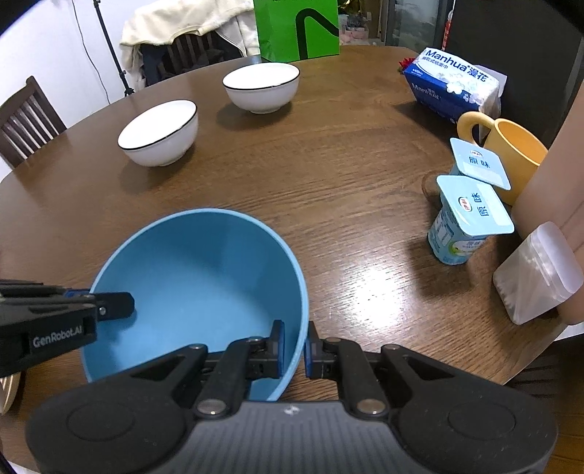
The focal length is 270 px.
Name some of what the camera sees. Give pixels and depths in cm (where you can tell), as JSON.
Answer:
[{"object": "green bag", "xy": [298, 27]}, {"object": "blue tissue pack", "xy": [450, 84], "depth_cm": 27.4}, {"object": "yellow mug", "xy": [511, 156], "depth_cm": 21.8}, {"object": "clear lidded tub", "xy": [537, 274]}]

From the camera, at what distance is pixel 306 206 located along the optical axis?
277 millimetres

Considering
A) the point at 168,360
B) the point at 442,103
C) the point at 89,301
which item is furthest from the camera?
the point at 442,103

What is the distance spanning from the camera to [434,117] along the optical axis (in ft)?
1.180

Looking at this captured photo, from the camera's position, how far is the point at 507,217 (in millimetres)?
178

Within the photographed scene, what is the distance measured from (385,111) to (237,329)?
39.1cm

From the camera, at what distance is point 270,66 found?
14.15 inches

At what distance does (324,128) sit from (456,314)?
0.950ft

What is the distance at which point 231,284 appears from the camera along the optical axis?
19.1 cm

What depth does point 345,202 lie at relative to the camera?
277mm

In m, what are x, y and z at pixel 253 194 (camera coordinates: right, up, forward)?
(-0.044, 0.076, 0.289)

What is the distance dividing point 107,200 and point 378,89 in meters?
0.488

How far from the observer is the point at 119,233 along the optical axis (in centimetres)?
28.0

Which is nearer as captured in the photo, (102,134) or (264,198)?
(264,198)

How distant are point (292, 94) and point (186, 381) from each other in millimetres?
391

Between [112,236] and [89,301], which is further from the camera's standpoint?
[112,236]

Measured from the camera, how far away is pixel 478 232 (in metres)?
0.173

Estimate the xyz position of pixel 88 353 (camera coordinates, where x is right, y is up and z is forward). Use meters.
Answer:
(-0.119, -0.052, 0.119)
